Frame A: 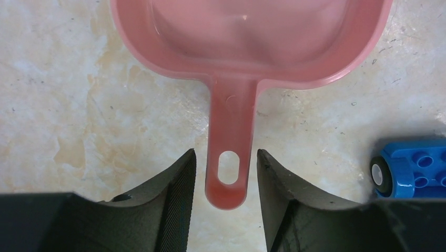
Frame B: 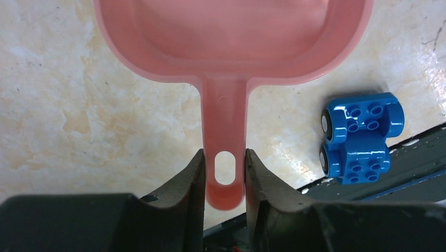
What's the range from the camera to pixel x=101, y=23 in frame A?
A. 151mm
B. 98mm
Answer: A. 151mm
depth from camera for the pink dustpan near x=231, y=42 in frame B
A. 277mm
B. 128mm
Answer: B. 128mm
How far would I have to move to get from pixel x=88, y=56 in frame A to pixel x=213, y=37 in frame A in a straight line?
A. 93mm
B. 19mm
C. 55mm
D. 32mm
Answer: A. 93mm
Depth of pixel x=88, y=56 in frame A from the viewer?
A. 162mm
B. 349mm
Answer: A. 162mm
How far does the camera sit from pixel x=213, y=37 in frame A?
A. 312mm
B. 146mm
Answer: B. 146mm
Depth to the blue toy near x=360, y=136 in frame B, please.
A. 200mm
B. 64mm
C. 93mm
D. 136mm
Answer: A. 200mm
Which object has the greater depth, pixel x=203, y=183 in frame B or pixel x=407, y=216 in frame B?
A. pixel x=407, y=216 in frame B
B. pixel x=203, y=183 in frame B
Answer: B. pixel x=203, y=183 in frame B
